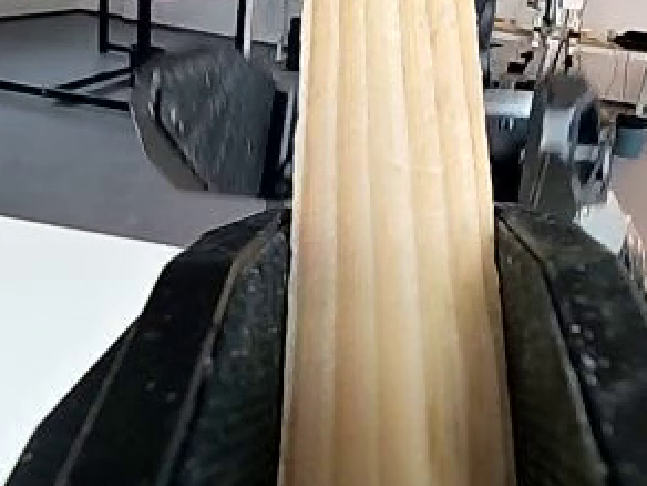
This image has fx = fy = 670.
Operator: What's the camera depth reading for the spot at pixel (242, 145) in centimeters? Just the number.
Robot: 15.6
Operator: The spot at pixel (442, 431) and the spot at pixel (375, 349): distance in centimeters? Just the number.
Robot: 1.3
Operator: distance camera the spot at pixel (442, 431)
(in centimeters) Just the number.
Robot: 8.0
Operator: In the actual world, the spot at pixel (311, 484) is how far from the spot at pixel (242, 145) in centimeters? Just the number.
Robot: 9.1
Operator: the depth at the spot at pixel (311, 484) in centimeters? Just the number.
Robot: 8.2
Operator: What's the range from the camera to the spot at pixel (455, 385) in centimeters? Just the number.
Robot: 8.2
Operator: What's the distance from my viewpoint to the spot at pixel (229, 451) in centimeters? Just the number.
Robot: 6.6
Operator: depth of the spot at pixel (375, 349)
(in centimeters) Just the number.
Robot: 8.6
